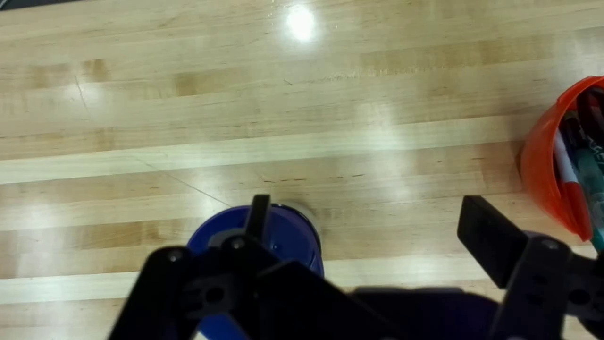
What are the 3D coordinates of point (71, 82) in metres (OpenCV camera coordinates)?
(-0.264, -0.101, 0.395)

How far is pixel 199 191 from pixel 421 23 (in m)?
0.293

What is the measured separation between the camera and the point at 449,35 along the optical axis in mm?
356

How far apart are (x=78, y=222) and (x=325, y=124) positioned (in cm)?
29.6

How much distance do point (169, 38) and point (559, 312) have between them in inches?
16.20

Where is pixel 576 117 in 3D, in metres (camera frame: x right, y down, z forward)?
(0.227, -0.044, 0.287)

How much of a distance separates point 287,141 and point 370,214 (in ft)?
0.376

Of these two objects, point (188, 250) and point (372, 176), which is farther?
point (372, 176)

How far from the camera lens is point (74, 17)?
1.304 feet

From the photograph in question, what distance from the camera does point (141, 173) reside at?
1.255ft

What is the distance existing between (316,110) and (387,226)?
0.462 ft

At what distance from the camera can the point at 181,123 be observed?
1.247 ft

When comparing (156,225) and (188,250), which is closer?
(188,250)

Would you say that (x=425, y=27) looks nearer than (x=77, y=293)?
Yes

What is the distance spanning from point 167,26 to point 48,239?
0.275 meters

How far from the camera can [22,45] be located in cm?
40.3

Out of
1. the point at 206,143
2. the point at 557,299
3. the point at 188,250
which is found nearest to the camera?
the point at 557,299

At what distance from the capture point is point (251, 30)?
0.377m

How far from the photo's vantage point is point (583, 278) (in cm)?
11.0

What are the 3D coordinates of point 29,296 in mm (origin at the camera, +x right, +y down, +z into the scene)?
(-308, 142, 390)

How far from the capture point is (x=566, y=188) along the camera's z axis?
0.260 metres

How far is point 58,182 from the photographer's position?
0.392 metres

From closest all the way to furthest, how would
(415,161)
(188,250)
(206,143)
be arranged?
(188,250)
(415,161)
(206,143)
